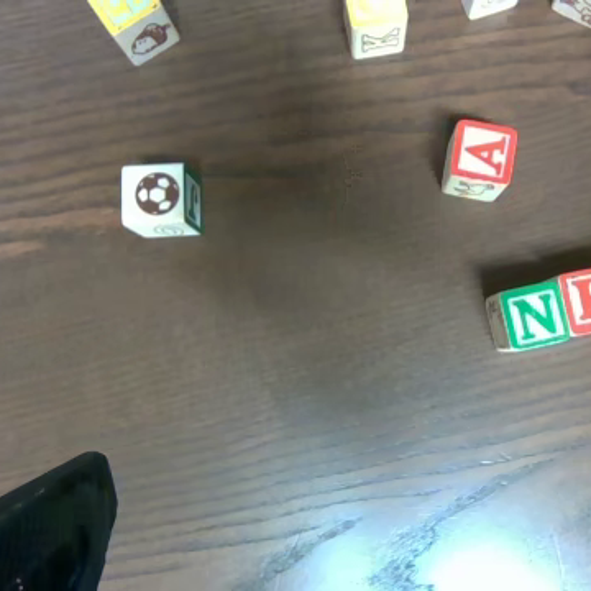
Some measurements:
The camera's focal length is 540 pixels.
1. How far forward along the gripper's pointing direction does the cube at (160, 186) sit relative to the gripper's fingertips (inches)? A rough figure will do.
7
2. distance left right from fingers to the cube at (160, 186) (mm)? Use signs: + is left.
99
